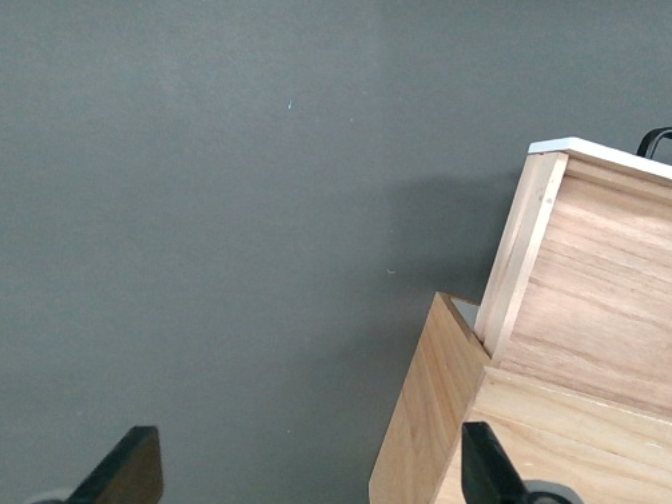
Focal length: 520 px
1. Camera-to-surface at <169, 82> range?
21.0 in
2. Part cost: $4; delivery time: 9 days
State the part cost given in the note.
$4
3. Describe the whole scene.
A light wooden piece of furniture with a white-edged part and a black handle sits at the right on a plain dark grey surface. The dark fingers of a gripper reach in from the bottom, and most of the left side is empty.
4. need distance the surface at <537, 107> to the open drawer @ <636, 298>
8.5 in
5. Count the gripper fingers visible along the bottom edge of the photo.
There are two gripper fingers in view.
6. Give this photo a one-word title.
Woodwork
7. Kindly provide the distance between the surface at <632, 147> and the surface at <213, 52>.
17.5 in
